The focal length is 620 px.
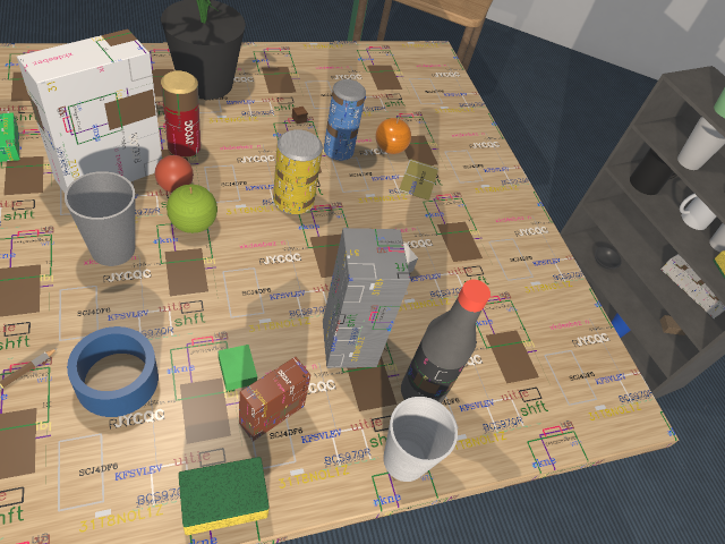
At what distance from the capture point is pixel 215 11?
1059mm

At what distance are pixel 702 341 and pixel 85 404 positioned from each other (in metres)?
1.463

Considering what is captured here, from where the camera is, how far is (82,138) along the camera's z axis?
0.846m

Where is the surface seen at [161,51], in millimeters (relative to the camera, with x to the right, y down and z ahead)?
(-379, -415, 1166)

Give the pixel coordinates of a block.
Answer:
(237, 367)

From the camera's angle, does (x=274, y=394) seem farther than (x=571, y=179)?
No

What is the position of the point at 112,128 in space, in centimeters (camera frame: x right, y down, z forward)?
(-35.0, -20.1, 86.6)

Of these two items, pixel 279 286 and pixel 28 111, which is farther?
pixel 28 111

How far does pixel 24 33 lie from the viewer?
232.5 centimetres

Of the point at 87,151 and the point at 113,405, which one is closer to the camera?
the point at 113,405

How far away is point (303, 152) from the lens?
2.909 feet

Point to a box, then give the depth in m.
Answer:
[273, 398], 0.690 m

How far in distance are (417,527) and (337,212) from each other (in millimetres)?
869

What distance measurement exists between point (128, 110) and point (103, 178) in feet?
0.364

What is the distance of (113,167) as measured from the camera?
0.916 m

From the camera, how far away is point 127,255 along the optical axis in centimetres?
86.0

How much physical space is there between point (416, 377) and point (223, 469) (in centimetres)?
24.9

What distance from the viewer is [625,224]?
1.791m

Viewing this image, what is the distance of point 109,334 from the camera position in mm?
747
